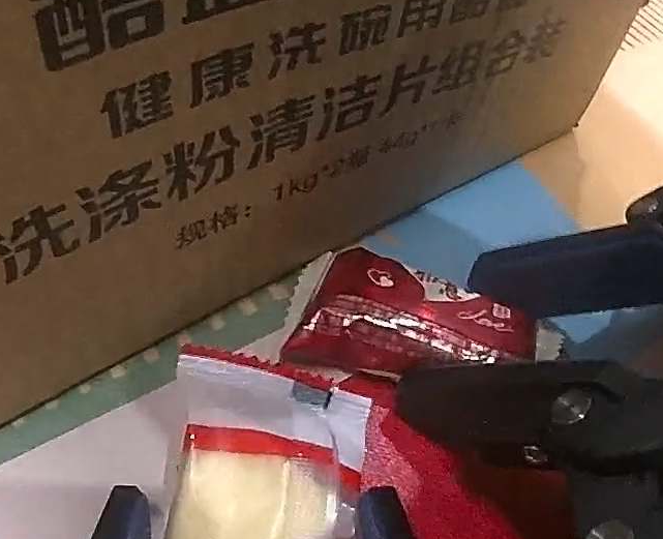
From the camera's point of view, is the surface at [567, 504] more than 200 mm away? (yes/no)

no

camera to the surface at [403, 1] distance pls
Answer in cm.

about 10.1 cm

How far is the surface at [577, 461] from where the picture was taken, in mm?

about 86 mm

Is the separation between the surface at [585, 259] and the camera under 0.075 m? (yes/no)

no

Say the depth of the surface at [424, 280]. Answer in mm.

about 139 mm

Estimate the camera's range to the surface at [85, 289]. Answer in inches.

about 4.2 in

